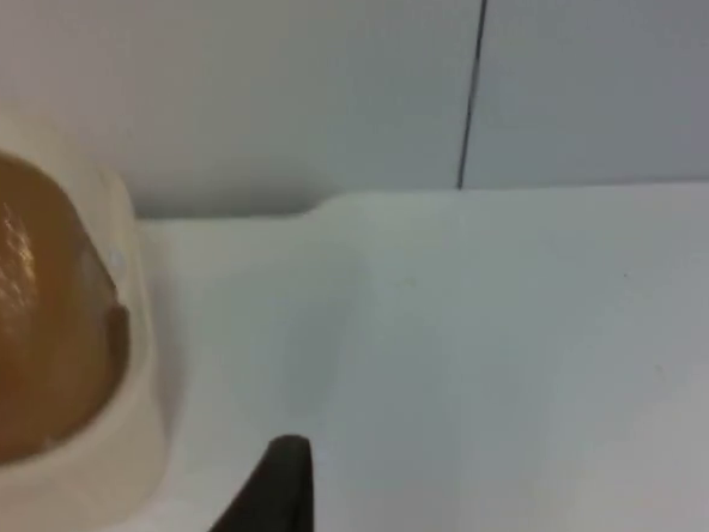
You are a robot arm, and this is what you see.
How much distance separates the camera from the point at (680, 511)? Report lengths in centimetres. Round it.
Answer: About 50 cm.
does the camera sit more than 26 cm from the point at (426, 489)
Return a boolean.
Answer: true
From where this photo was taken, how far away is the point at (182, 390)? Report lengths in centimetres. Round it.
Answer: Around 57 cm.
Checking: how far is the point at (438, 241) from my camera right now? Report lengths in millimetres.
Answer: Depth: 683 mm.
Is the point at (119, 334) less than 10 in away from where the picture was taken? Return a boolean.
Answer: false
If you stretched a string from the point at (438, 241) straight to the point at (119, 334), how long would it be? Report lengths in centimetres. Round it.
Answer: The distance is about 34 cm.
